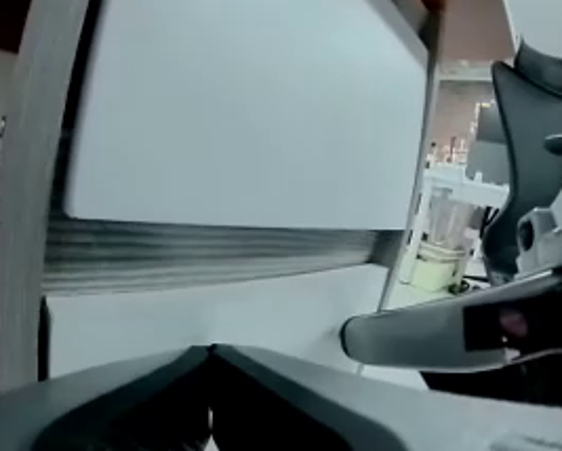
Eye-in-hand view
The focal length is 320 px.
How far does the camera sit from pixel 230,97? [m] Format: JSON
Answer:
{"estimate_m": 0.082}
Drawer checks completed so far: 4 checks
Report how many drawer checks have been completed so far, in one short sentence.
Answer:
4 drawer checks have been completed so far.
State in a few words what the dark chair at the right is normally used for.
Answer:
Sitting on
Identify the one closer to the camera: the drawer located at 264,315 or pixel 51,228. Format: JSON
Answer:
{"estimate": "pixel 51,228"}
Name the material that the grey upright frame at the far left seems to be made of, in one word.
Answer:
Wood
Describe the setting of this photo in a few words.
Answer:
An indoor room
